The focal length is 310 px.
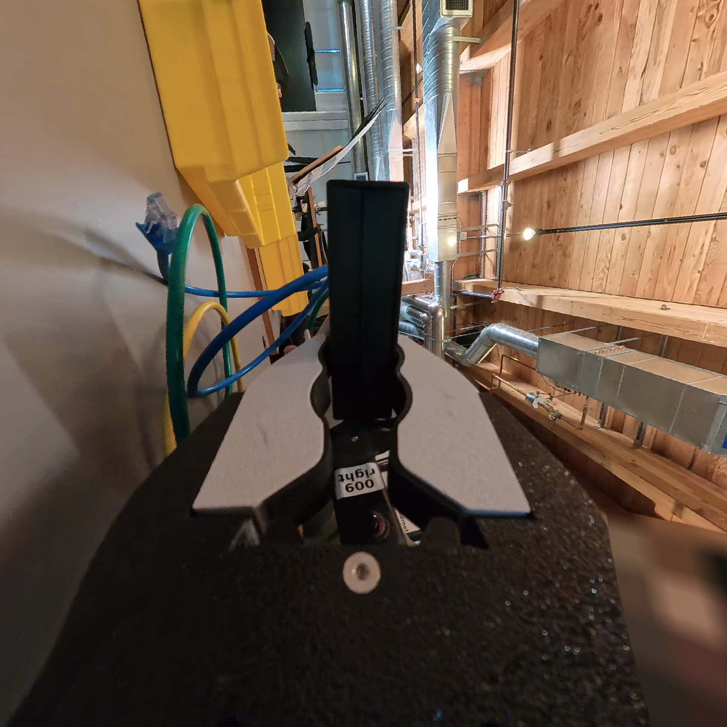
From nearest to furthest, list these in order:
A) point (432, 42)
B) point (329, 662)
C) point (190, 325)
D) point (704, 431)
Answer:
point (329, 662), point (190, 325), point (704, 431), point (432, 42)

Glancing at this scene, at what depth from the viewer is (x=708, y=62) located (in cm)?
183.7

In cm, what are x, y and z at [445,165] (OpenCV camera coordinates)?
(92.3, -223.7, 344.9)

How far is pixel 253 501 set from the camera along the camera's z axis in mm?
63

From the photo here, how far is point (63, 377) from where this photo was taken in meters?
0.108

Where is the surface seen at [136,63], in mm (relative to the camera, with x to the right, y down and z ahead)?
(-175, -231, 235)

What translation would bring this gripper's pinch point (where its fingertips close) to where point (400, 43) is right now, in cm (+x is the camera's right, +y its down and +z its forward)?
(59.8, -522.1, 484.1)

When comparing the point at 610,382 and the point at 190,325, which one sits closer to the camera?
the point at 190,325

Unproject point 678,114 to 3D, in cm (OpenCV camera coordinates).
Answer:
(179.1, -141.4, 173.5)

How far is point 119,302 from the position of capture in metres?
0.152

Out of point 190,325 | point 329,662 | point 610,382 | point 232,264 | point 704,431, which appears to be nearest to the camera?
point 329,662

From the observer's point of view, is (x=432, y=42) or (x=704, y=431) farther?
(x=432, y=42)

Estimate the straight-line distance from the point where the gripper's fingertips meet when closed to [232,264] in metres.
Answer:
0.410

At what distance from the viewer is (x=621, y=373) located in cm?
186.4

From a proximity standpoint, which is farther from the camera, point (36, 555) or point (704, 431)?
point (704, 431)

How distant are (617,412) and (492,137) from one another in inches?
134.20

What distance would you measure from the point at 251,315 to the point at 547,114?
13.399ft

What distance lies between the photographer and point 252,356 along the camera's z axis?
48.7 cm

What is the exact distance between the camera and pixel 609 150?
237.1 cm

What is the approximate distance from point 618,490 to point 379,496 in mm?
3664

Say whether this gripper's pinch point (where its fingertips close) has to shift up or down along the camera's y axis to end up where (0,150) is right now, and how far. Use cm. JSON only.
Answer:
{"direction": "up", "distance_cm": 6.0}

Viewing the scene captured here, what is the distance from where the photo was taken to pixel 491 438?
0.078 m

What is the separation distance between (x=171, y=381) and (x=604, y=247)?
3.464m

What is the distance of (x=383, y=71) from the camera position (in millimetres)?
4920

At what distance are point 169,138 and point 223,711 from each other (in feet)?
1.234

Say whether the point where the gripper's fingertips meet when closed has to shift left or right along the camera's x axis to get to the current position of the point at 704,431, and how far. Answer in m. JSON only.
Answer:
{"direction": "right", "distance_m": 1.700}

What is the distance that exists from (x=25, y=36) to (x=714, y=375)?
8.269 ft
